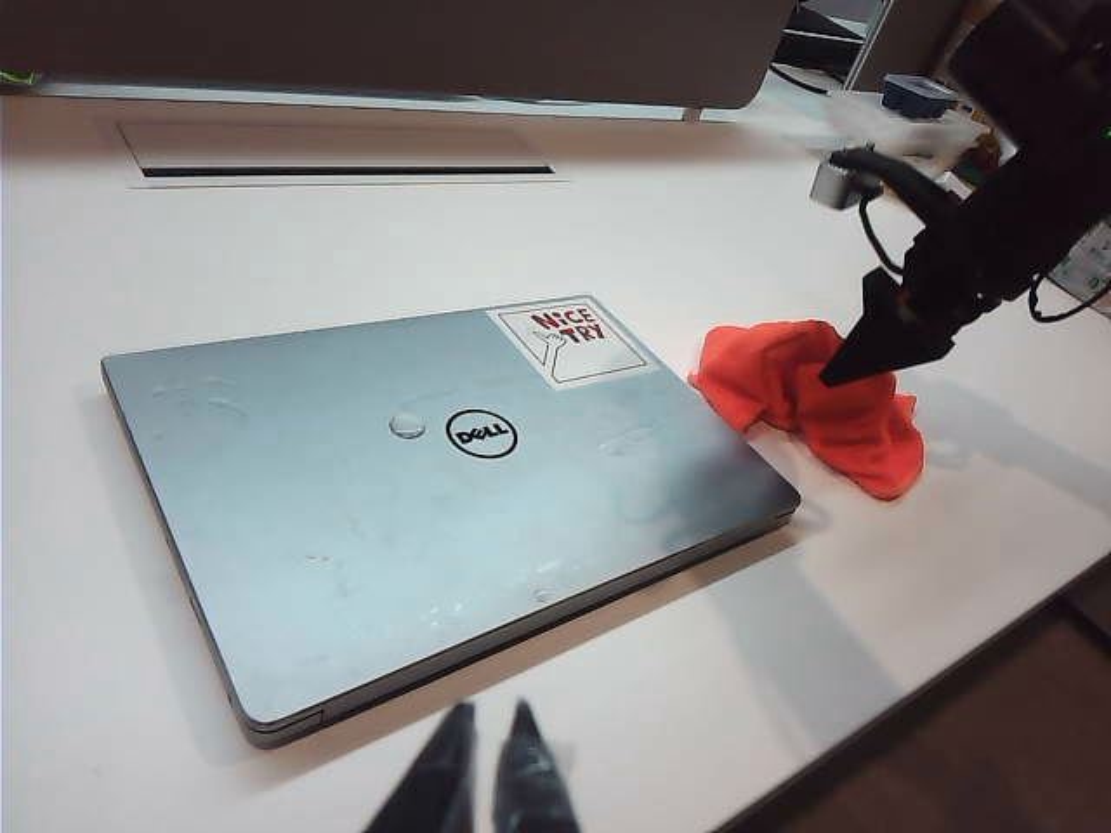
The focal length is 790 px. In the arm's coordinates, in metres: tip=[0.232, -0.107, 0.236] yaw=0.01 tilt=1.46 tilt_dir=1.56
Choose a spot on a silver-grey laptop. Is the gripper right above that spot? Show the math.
Silver-grey laptop: pixel (391, 498)
Spot straight below the gripper: below the image
Offset right in the image ≈ -0.042 m
Offset up in the image ≈ 0.237 m
Image right, in the arm's axes = (cos(yaw), sin(yaw)) = (cos(0.01), sin(0.01)) = (1.000, 0.010)
Image up, in the arm's axes = (-sin(yaw), cos(yaw)) = (-0.010, 1.000)
Move = offset right * image right + offset up * image up = -0.042 * (1.000, 0.010) + 0.237 * (-0.010, 1.000) = (-0.044, 0.237) m
Goal = tip + move = (0.232, -0.107) + (-0.044, 0.237) = (0.188, 0.130) m
Distance to move = sqrt((-0.044)^2 + 0.237^2) = 0.241 m
Lined up (within 0.02 m)? 0.241 >= 0.02, so no
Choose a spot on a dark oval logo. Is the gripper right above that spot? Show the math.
Dark oval logo: pixel (483, 434)
Spot straight below the gripper: below the image
Offset right in the image ≈ -0.003 m
Offset up in the image ≈ 0.299 m
Image right, in the arm's axes = (cos(yaw), sin(yaw)) = (cos(0.01), sin(0.01)) = (1.000, 0.010)
Image up, in the arm's axes = (-sin(yaw), cos(yaw)) = (-0.010, 1.000)
Move = offset right * image right + offset up * image up = -0.003 * (1.000, 0.010) + 0.299 * (-0.010, 1.000) = (-0.006, 0.299) m
Goal = tip + move = (0.232, -0.107) + (-0.006, 0.299) = (0.226, 0.192) m
Distance to move = sqrt((-0.006)^2 + 0.299^2) = 0.299 m
Lined up (within 0.02 m)? 0.299 >= 0.02, so no
